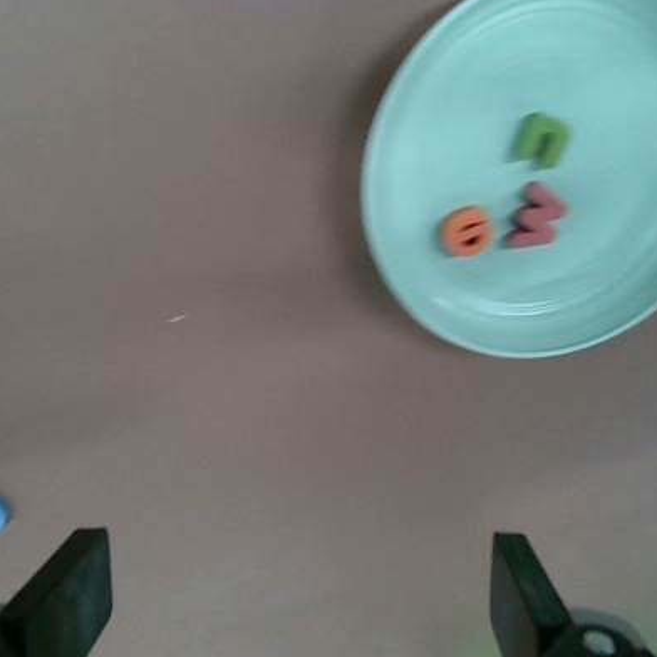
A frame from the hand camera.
Question: How far ahead along the tool axis is the green plate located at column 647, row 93 from the TCP? Measure in centimeters.
Answer: 17.9 cm

Question: quick check: the green plate left or right of the tool tip
Answer: right

Question: The green plate - up or down from the gripper axis in the wrist image?
Answer: up

